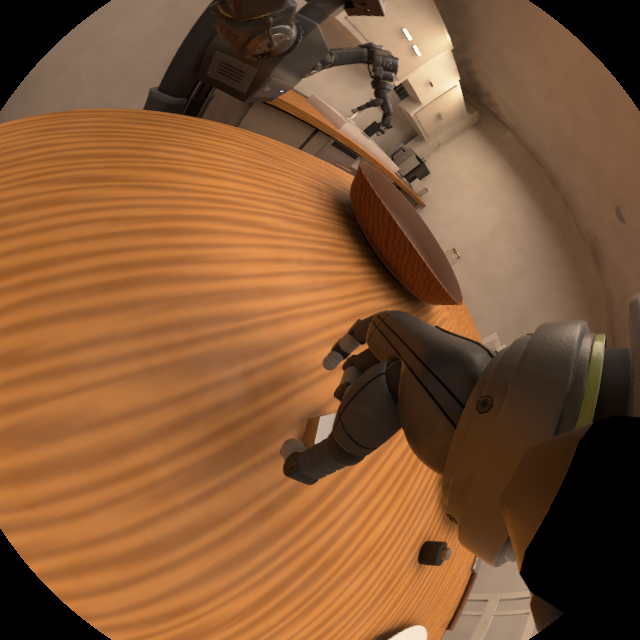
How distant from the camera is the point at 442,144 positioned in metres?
2.381

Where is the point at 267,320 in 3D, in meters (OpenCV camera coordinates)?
(-0.045, 0.000, 0.196)

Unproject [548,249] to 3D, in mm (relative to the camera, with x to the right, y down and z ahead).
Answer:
(3071, -947, 1892)

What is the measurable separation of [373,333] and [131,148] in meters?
0.323

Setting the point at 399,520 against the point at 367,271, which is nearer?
the point at 399,520

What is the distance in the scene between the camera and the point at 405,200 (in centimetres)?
56.5

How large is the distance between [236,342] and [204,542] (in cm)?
14.9

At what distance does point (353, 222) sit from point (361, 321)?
352mm

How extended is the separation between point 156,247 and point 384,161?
221.6cm

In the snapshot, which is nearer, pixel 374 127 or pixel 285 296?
pixel 285 296

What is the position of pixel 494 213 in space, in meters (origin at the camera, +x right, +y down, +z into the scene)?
(2.400, -1.465, 2.286)

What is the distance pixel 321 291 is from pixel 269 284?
0.070 metres

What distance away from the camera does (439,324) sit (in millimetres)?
542

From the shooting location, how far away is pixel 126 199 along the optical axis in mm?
136

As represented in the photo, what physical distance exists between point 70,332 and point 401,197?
0.708m

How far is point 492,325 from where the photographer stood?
2672mm

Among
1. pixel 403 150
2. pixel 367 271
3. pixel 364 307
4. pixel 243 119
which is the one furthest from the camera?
pixel 403 150

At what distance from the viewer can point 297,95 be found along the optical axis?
3.802ft

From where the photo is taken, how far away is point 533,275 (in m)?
2.131

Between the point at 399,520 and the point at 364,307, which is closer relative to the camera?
the point at 399,520

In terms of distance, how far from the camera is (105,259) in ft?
0.369

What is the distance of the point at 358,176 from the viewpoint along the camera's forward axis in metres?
0.354

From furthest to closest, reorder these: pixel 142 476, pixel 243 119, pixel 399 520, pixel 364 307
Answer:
pixel 243 119 > pixel 364 307 > pixel 399 520 > pixel 142 476
